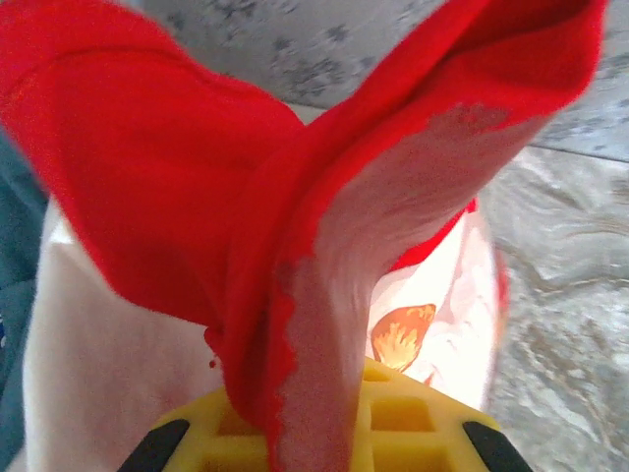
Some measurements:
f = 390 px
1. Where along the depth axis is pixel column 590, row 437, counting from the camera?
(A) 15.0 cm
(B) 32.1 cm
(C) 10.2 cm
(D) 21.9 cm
B
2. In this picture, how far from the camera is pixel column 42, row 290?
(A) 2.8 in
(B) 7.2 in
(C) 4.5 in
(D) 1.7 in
C
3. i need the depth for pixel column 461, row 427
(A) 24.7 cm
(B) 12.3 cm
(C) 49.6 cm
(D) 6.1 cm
D
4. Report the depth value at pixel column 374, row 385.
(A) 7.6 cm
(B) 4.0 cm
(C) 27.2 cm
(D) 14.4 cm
A
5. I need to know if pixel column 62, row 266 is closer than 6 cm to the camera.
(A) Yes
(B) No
B
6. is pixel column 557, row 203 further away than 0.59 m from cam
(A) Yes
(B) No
B
